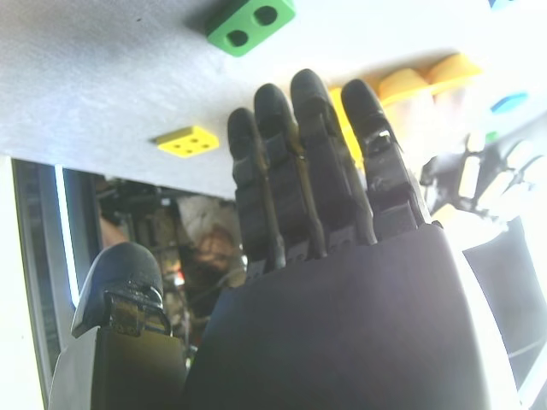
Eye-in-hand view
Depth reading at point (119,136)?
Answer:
It's roughly 23.4 cm from the lens.
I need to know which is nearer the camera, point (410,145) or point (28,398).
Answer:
Going with point (410,145).
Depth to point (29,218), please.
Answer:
Looks like 38.9 cm.
